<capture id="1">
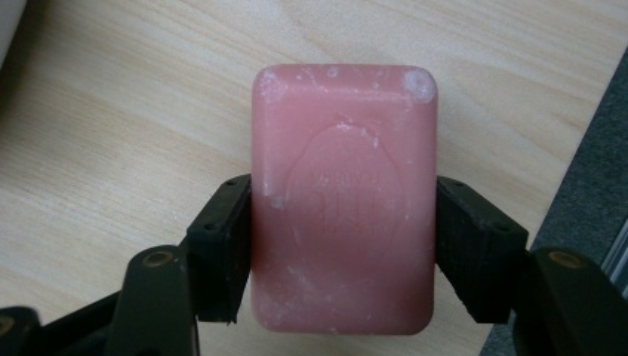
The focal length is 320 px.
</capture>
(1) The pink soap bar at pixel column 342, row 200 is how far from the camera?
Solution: 2.9 inches
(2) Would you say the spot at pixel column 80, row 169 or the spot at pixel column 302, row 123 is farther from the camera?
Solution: The spot at pixel column 80, row 169
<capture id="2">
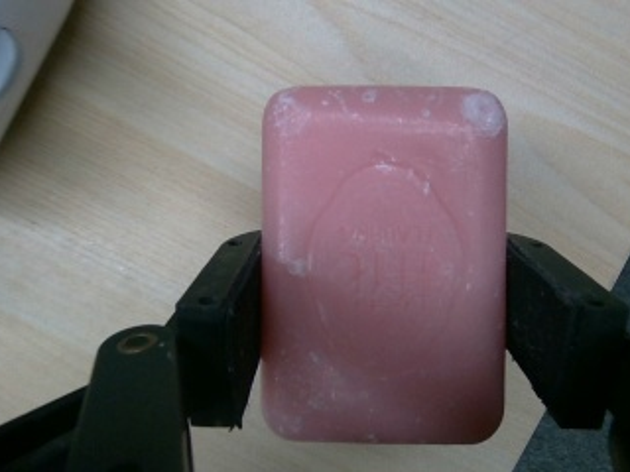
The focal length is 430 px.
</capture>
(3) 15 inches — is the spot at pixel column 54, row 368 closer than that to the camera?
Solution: Yes
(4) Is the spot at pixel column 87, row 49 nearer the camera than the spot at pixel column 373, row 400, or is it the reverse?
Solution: The spot at pixel column 373, row 400
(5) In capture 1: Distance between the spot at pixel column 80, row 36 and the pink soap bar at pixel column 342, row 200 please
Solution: 5.1 inches
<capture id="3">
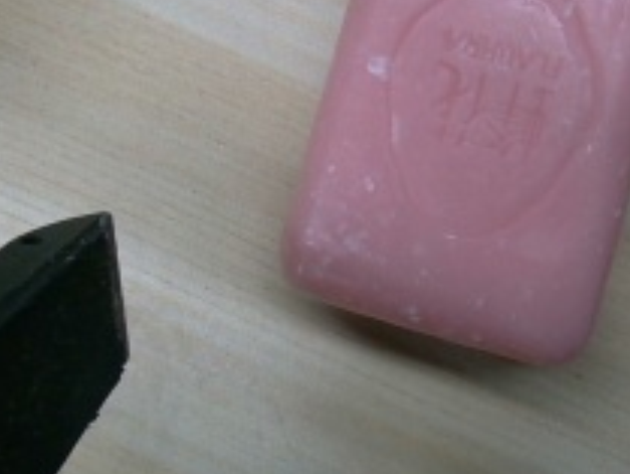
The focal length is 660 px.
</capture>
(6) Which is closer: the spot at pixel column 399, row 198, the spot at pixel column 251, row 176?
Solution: The spot at pixel column 399, row 198
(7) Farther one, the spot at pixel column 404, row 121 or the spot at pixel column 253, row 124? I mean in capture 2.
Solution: The spot at pixel column 253, row 124
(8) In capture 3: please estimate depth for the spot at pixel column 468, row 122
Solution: 3.9 inches
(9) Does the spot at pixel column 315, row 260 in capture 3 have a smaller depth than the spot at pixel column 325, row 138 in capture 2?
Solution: No
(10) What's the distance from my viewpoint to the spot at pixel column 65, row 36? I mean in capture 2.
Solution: 6.2 inches
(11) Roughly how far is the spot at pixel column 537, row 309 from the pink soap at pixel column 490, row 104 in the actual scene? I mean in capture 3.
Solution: 1.3 inches
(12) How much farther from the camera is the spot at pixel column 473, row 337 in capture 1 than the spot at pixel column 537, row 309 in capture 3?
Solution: 1.2 inches
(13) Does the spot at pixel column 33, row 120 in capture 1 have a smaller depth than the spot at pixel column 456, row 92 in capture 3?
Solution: No
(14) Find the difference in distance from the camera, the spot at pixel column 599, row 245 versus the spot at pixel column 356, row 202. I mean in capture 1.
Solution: 26.8 inches
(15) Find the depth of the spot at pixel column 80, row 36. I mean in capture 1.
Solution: 5.1 inches
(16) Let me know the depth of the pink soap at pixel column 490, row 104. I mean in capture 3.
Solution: 3.9 inches
